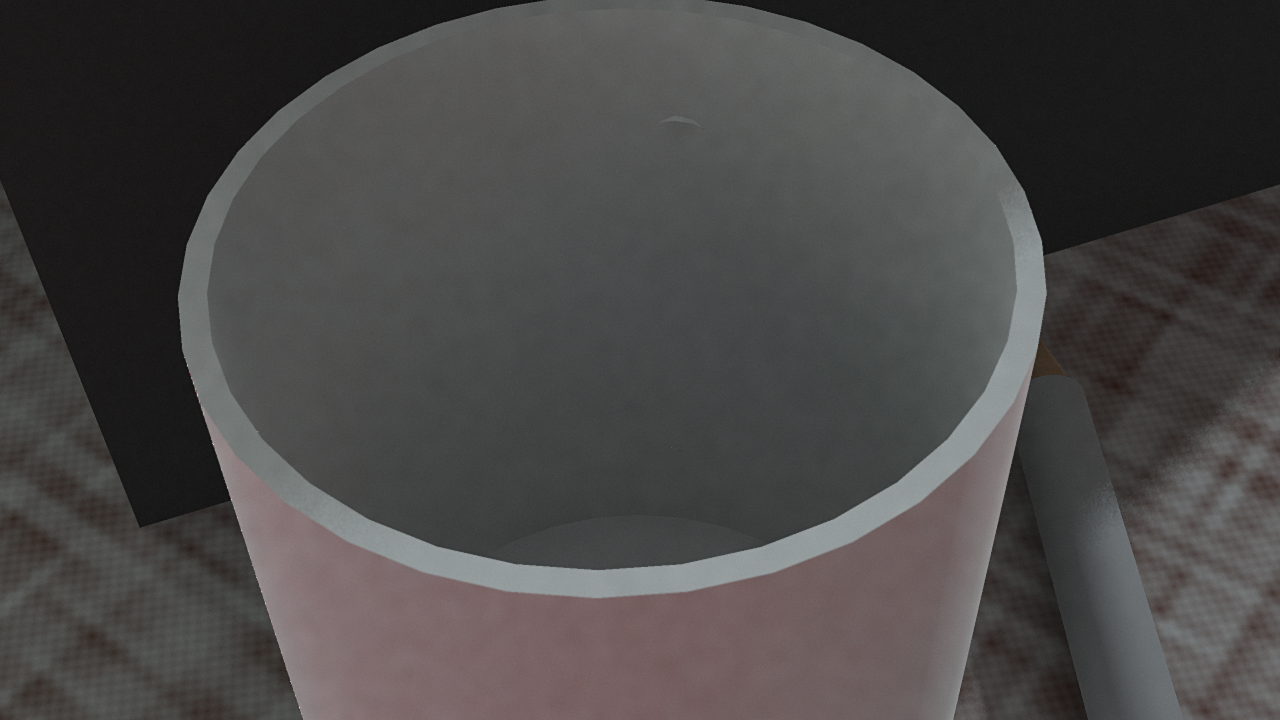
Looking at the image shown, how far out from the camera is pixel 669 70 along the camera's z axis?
0.212m

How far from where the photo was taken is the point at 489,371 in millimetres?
247

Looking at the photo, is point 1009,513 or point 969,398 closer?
point 969,398

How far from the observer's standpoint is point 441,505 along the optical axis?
0.850ft

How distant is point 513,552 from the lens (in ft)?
0.906

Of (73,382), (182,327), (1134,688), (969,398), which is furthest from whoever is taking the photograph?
(73,382)

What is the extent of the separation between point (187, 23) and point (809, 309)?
94mm

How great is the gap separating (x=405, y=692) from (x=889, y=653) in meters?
0.050

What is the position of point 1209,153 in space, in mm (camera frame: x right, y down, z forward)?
(113, -41, 325)

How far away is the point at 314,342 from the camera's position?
0.212m

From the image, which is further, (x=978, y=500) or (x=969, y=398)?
(x=969, y=398)

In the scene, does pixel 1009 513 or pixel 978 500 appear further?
pixel 1009 513

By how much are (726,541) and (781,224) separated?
7.2 cm

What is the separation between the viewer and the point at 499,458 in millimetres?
261

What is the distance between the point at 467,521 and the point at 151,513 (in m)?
0.060

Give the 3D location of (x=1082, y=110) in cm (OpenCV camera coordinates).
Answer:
(8.1, -4.6, 30.2)

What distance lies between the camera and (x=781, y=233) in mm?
225

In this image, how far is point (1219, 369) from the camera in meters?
0.307

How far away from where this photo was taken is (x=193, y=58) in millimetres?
226

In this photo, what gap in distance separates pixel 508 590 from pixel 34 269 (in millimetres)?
220

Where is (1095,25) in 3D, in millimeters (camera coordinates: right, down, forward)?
(80, -59, 288)

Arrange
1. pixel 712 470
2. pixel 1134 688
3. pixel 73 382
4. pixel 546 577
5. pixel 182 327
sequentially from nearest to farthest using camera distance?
1. pixel 546 577
2. pixel 182 327
3. pixel 1134 688
4. pixel 712 470
5. pixel 73 382
